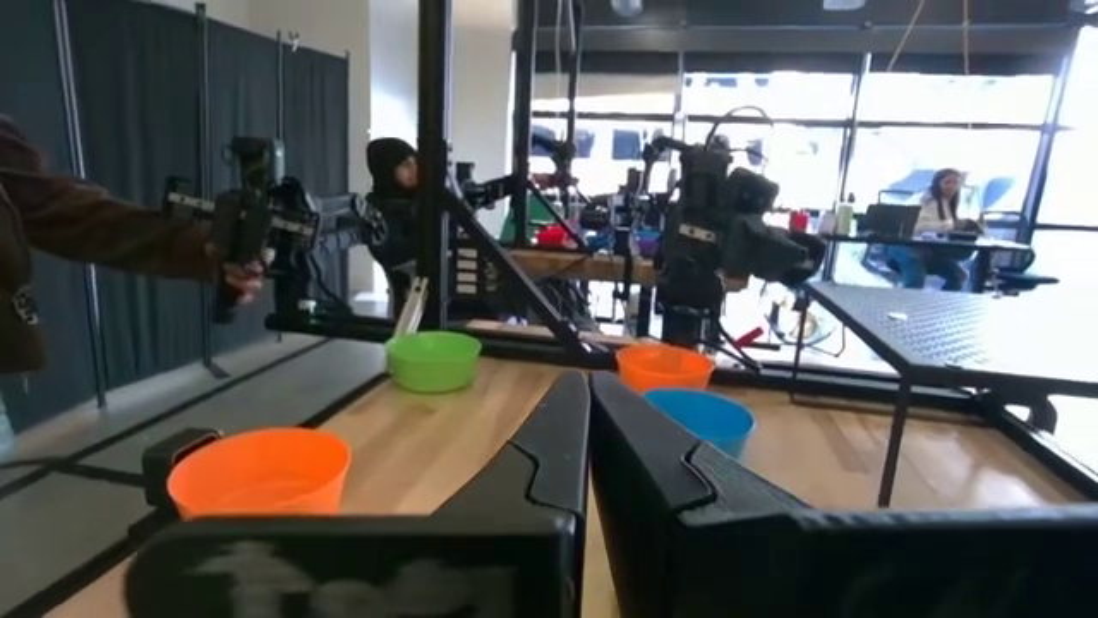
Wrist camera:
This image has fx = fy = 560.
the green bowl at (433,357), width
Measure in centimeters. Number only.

10.6

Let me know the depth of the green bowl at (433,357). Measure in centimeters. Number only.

72.6

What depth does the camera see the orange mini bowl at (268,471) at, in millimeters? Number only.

438

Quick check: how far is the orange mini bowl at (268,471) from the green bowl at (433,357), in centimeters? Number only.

30.4

